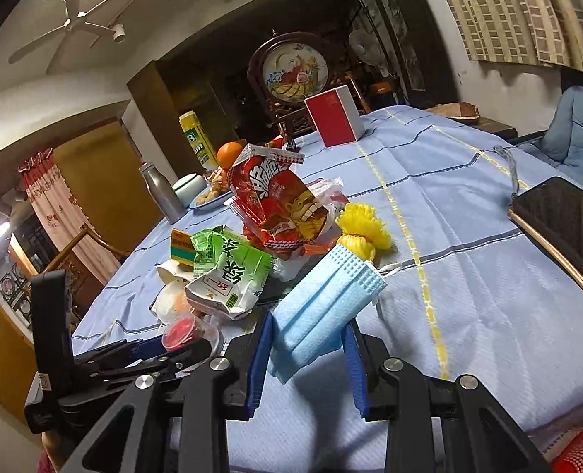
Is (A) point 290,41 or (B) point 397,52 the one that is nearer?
(A) point 290,41

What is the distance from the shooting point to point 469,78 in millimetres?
1078

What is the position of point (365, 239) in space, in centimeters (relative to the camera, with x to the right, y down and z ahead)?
(6.2, 0.2, 20.8)

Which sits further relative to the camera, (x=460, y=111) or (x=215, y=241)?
(x=460, y=111)

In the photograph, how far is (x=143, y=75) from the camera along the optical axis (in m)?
1.90

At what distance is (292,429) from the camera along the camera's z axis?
11.4cm

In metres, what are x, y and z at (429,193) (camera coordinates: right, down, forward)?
(0.160, -0.053, 0.263)

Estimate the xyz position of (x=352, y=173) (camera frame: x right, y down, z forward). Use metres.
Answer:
(0.102, -0.107, 0.412)

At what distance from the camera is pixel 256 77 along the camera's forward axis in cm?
64.0

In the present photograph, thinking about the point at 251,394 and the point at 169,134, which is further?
the point at 169,134

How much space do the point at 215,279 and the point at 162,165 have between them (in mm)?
2737

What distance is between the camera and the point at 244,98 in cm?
439.0

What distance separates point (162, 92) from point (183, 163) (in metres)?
0.82

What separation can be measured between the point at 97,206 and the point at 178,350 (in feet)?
7.39

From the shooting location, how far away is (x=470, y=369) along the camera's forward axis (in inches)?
3.76

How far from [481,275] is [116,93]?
9.692ft

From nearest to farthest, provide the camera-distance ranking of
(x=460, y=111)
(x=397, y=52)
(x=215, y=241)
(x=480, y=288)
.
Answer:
(x=480, y=288), (x=215, y=241), (x=460, y=111), (x=397, y=52)

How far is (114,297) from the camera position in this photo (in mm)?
458

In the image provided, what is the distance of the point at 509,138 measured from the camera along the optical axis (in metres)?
0.88

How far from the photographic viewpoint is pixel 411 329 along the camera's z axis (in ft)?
0.47

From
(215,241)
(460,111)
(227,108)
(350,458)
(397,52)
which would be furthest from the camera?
(227,108)

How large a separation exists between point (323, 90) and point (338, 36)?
4.28m

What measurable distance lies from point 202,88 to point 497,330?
364.5 centimetres
